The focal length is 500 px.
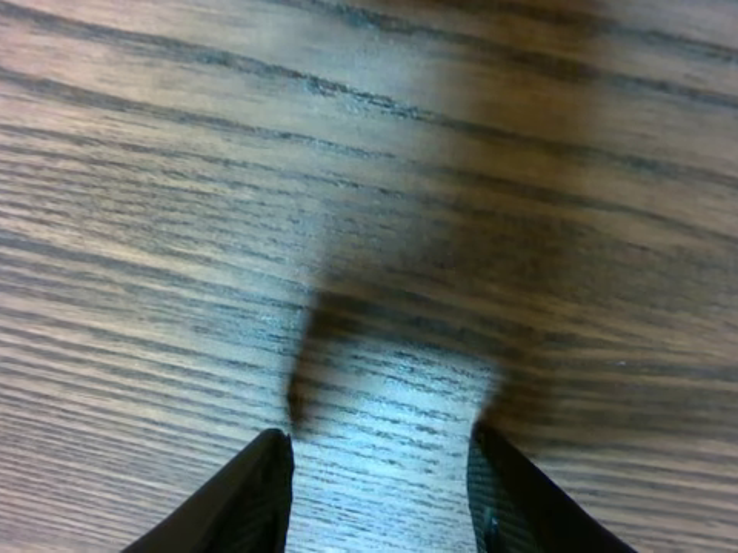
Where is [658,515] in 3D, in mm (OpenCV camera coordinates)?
(57, 47, 96)

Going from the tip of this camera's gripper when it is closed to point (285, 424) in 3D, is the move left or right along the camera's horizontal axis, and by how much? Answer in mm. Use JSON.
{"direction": "left", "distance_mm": 18}

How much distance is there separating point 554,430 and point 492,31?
0.224ft

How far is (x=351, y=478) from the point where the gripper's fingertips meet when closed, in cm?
1.4

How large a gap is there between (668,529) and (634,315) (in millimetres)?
51

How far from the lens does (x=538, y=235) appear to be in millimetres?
75

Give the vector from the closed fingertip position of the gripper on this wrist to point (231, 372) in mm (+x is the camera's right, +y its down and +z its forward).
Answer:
(-28, -16, 2)

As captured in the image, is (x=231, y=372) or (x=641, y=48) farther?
(x=231, y=372)

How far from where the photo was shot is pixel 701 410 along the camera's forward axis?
8.4 centimetres

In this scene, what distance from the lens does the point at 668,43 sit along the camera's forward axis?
0.200 feet

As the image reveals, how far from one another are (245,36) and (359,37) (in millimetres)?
16

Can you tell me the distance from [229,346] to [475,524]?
0.056 metres

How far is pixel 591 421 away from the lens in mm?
88

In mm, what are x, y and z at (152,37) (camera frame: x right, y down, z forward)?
(-31, -34, 71)

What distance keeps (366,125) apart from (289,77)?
0.042ft

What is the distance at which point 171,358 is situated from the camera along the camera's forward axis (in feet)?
0.321

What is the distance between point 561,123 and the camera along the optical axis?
0.221 ft

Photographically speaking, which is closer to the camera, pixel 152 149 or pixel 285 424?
pixel 152 149

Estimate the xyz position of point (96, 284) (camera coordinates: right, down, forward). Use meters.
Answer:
(-0.050, 0.002, 0.093)

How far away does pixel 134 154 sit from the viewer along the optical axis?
0.080m

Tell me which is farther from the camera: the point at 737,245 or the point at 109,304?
the point at 109,304

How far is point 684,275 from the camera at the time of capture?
0.242 ft

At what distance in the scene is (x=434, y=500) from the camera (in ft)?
0.340

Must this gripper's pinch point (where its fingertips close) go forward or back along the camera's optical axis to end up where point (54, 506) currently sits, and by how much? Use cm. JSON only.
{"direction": "forward", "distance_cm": 3.2}

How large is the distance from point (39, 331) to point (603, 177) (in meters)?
0.106
